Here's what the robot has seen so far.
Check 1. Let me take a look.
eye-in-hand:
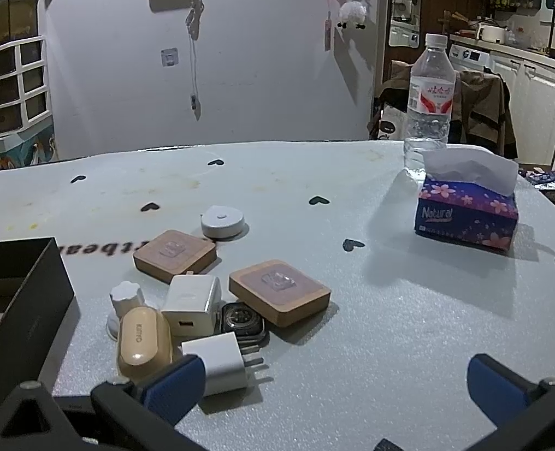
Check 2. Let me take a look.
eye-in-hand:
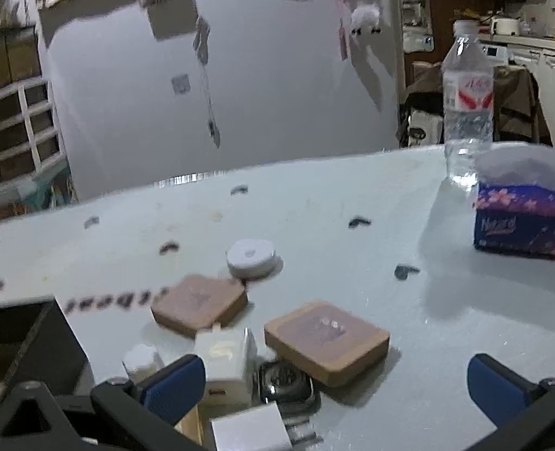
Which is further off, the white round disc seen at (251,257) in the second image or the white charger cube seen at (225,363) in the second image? the white round disc
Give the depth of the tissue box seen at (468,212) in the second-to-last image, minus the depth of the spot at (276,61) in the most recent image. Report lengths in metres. -0.726 m
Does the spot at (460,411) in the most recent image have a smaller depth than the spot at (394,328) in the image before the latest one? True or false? true
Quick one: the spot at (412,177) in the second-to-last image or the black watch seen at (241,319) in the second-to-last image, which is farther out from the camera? the spot at (412,177) in the second-to-last image
